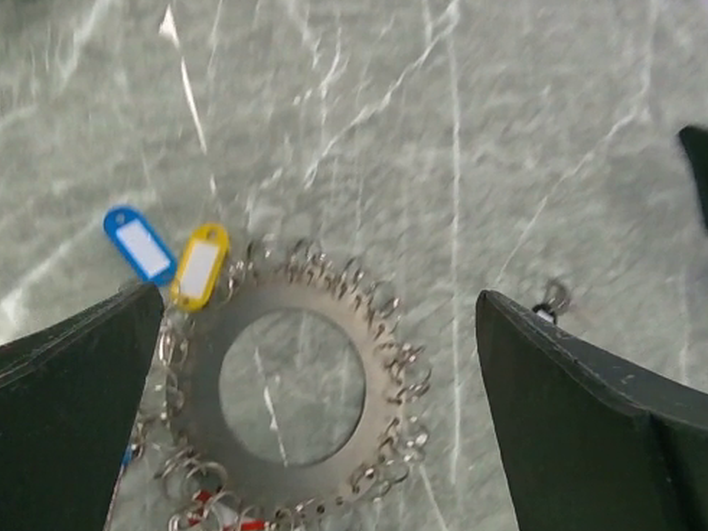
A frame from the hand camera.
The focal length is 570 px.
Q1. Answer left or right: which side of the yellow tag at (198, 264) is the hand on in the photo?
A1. Right.

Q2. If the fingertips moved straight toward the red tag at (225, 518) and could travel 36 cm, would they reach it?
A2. Yes.

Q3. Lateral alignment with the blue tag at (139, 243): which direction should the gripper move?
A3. Left.

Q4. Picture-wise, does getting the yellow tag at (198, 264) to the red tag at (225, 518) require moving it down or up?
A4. Down.

